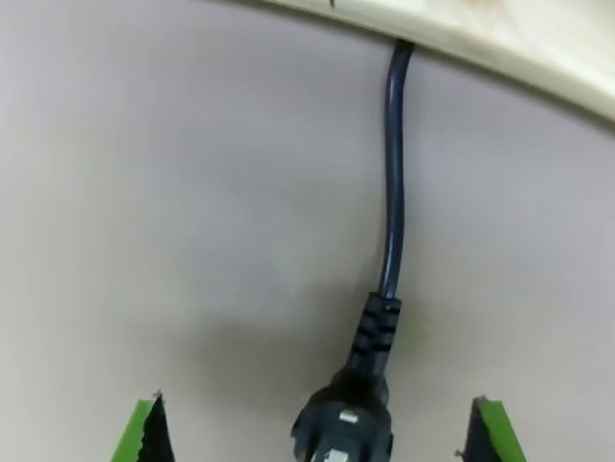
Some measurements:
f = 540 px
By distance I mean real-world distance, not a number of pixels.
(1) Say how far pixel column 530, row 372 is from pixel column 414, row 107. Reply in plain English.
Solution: Straight-line distance, pixel column 530, row 372 to pixel column 414, row 107: 11.4 centimetres.
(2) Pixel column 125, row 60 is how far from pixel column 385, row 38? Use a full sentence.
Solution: Between pixel column 385, row 38 and pixel column 125, row 60, the distance is 10.2 centimetres.
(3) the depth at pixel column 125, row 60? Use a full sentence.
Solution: Seen from the camera, pixel column 125, row 60 lies at a depth of 20.3 centimetres.
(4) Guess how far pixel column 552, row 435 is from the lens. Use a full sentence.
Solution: From the viewpoint of this photo, pixel column 552, row 435 is 20.6 centimetres away.
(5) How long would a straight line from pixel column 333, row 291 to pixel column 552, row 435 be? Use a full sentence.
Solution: The Euclidean distance from pixel column 333, row 291 to pixel column 552, row 435 measures 11.5 centimetres.
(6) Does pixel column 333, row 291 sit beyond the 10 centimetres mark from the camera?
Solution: Yep.
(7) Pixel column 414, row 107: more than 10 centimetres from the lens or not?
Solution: Yep.
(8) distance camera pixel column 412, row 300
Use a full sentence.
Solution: The estimated depth of pixel column 412, row 300 from the camera is 20.4 centimetres.
